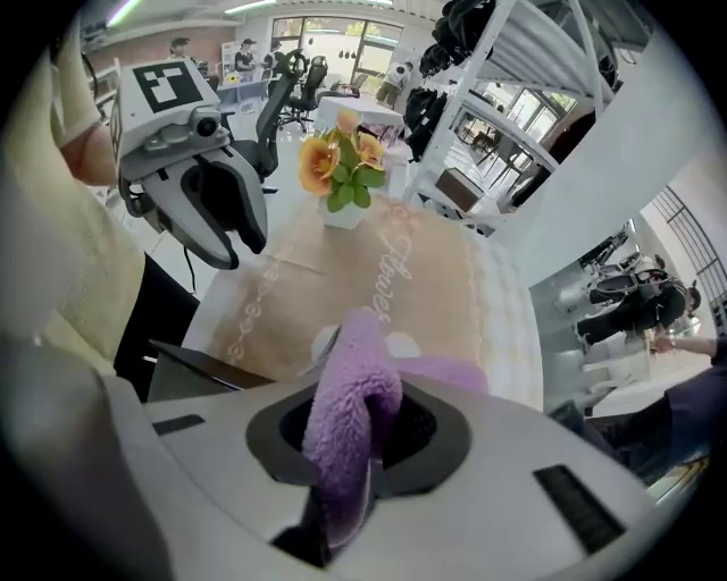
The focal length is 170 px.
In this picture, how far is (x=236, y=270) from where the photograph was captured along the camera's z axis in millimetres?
200

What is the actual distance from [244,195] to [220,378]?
192mm

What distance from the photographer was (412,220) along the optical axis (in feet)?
1.03

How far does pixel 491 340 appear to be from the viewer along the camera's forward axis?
243 millimetres

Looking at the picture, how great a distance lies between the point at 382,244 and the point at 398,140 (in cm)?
212.3

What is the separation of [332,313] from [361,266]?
83 millimetres

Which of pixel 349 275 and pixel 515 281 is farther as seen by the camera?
pixel 515 281

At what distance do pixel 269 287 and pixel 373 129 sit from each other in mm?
2046

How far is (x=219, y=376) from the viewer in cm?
14.4

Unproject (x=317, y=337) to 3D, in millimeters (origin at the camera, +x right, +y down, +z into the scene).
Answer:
(-57, 57, 191)

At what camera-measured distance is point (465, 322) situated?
9.68 inches

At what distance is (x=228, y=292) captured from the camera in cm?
18.6

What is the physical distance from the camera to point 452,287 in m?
0.27

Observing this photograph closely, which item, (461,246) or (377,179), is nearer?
(377,179)

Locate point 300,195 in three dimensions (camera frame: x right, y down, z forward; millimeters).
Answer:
(-120, -171, 281)

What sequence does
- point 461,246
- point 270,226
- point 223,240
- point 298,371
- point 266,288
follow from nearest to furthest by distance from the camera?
point 223,240
point 298,371
point 266,288
point 270,226
point 461,246

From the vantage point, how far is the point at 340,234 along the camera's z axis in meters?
0.26
